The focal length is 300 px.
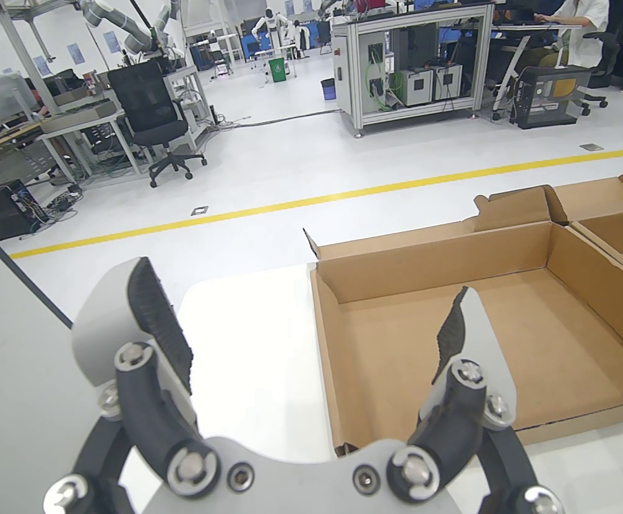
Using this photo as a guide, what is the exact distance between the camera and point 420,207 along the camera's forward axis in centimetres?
188.9

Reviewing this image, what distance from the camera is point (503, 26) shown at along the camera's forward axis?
259.9 cm

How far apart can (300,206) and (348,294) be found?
1756 millimetres

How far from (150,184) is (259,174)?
121.3 cm

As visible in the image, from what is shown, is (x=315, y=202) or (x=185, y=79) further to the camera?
(x=185, y=79)

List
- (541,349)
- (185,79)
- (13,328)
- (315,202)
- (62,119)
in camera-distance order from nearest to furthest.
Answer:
(541,349) → (13,328) → (315,202) → (62,119) → (185,79)

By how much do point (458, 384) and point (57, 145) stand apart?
4453mm

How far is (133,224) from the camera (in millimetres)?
2329

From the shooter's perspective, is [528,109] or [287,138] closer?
[528,109]

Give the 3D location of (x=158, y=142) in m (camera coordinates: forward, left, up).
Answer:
(2.778, 1.453, 1.091)

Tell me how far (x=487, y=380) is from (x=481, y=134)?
312.0cm

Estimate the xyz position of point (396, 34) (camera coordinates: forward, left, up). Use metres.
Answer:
(3.109, -0.881, 2.310)

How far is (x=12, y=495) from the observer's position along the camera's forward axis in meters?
0.335

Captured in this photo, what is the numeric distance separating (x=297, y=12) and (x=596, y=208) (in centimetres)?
697.9

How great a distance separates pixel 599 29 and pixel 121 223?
4216 millimetres

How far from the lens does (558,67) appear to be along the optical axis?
8.175ft

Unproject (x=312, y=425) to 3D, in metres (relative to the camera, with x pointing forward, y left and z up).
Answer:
(0.290, -0.001, -0.172)

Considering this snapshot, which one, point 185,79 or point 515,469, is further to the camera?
point 185,79

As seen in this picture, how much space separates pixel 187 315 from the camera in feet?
1.438

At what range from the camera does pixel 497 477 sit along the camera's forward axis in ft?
0.227

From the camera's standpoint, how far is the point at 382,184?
7.199ft

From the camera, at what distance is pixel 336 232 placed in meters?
1.811

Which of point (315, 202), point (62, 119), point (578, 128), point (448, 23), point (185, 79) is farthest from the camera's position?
point (185, 79)
